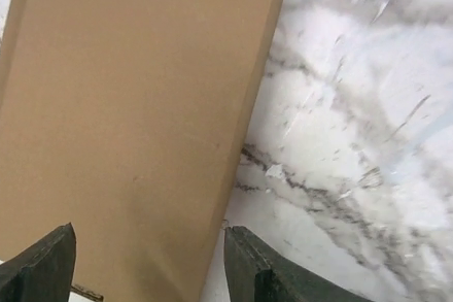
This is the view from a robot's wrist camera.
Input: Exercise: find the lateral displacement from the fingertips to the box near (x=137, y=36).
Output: Left by 6 mm
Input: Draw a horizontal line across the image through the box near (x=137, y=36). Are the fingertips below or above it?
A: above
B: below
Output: B
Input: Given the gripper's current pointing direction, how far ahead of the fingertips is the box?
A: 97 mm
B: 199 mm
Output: A
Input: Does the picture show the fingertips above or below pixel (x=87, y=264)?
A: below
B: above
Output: B
